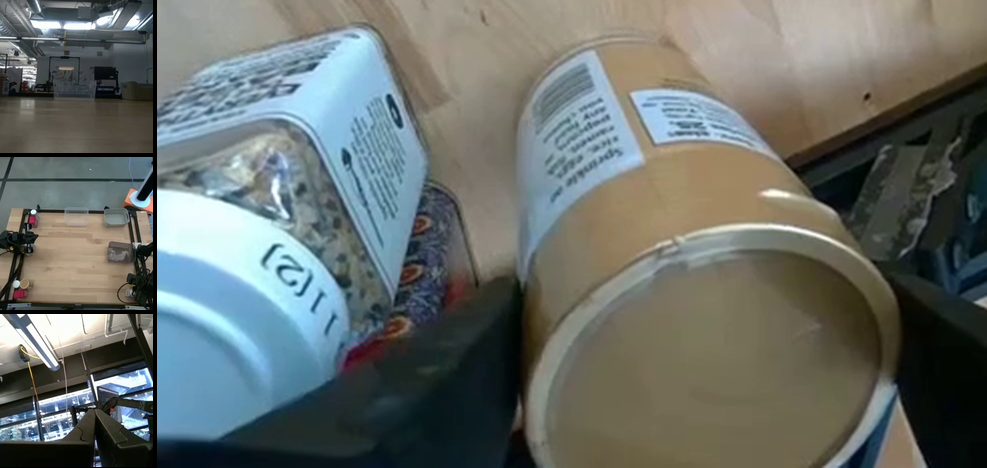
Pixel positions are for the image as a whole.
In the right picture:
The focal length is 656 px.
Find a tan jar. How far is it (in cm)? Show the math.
Location: (657, 213)
Edges: (522, 284), (888, 284)
Apparent span = 888 - 522 = 366 px
Real span ≈ 5.2 cm
Distance = focal length * real span / apparent span = 656 * 5.2 / 366 = 9.3 cm
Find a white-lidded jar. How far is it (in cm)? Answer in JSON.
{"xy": [216, 274], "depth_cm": 7.9}
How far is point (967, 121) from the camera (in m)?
0.185
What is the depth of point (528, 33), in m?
0.176
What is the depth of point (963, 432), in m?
0.087
